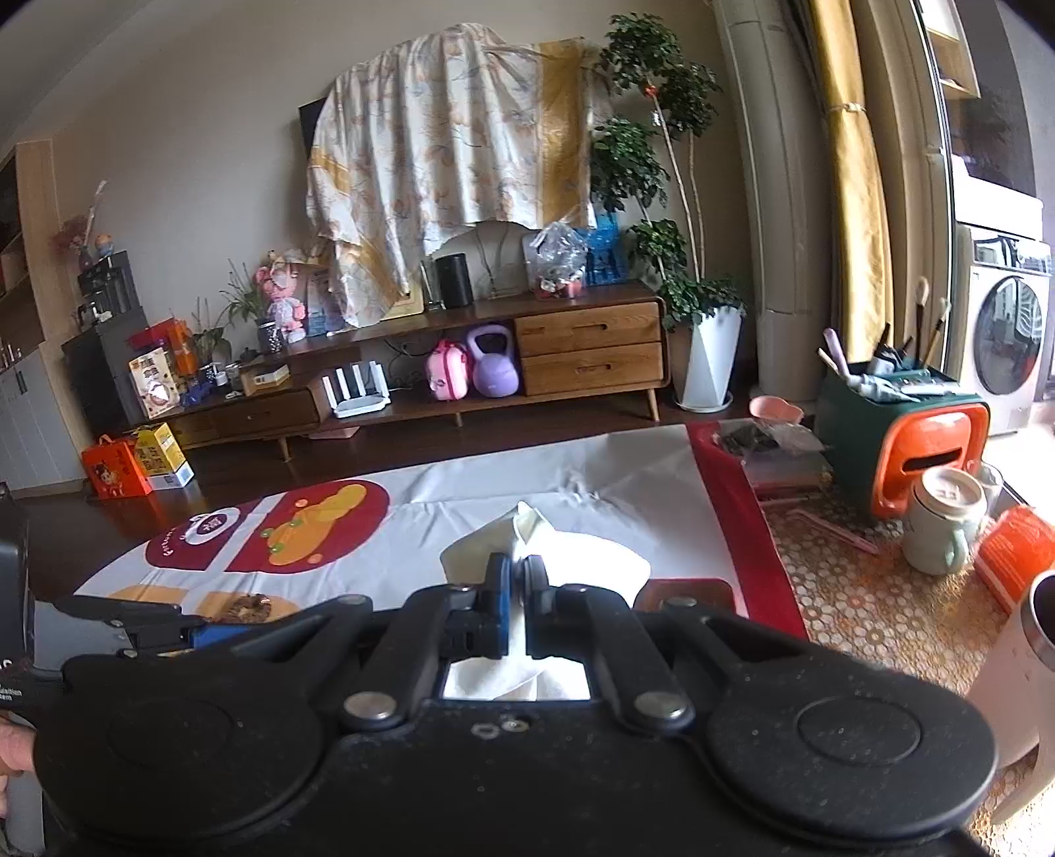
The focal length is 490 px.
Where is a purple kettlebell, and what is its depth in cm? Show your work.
Location: (496, 379)
Edge pixels: (486, 325), (499, 397)
Size in the image = sqrt((499 - 486)^2 + (397 - 325)^2) = 73 px
Physical size: about 26.9 cm
Distance = focal length * physical size / size in the image = 490 * 26.9 / 73 = 180.6 cm
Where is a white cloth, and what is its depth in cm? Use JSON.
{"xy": [455, 129], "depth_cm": 154.6}
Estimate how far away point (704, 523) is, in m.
0.478
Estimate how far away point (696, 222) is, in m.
1.603
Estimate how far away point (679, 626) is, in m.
0.078
